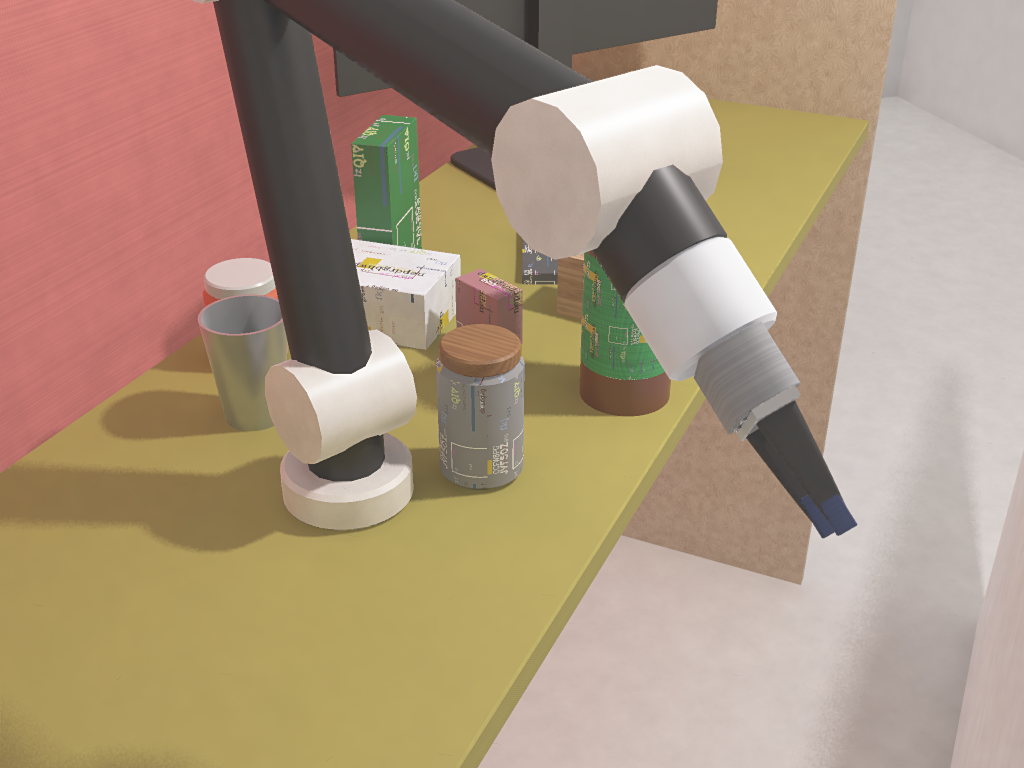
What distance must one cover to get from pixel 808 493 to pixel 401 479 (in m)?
0.470

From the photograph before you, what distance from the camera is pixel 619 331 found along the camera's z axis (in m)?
1.085

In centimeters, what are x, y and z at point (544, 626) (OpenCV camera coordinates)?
(2.4, 17.8, 88.2)

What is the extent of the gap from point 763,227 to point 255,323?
0.697m

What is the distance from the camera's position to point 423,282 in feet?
4.033

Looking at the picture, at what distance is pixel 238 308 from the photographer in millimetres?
1110

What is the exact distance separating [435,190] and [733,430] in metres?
1.044

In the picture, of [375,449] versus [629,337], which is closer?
[375,449]

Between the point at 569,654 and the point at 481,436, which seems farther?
the point at 569,654

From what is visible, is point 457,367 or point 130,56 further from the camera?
point 130,56

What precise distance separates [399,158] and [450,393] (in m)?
0.414

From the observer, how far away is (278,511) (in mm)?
1001

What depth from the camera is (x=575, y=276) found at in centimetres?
127.5

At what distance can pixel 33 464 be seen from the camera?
1.059 meters

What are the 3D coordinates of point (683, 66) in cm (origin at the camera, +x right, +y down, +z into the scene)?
(28.0, -51.8, 195.8)

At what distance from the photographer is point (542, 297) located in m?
1.343

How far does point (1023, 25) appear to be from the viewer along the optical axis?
4271mm
